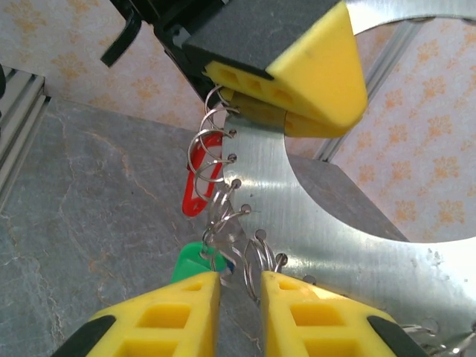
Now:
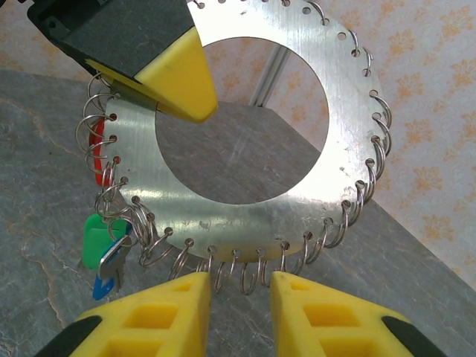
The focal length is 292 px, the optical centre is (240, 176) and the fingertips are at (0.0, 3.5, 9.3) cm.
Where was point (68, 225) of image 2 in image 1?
[140, 270]
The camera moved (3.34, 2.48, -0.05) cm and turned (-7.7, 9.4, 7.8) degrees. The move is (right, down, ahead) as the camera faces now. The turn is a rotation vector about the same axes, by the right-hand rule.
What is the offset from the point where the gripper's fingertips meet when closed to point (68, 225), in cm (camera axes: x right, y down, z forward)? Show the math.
Match in image 1: (140, 270)
Lens distortion: small
Without the rotation = (140, 270) rotated by (7.7, -9.4, -7.8) degrees = (100, 249)
Parallax in x = 100 - 68 = 32 px
Pixels from centre = 100 - 240 = -140 px
Depth = (focal length * move right - pixels from centre * move ahead) / parallax = (292 * 3.34 - (-140) * (-0.05)) / 32 = (975.28 - 7) / 32 = 968.28 / 32 = 30.3 cm
Right of the camera: about -18.1 cm
Down from the camera: about 5.2 cm
From the fingertips = (right, down, depth) - fingertips = (-18.1, 5.2, 30.3) - (0.0, 3.5, 9.3) = (-18.1, 1.7, 21.0) cm
Would the fingertips close on that exact spot? no
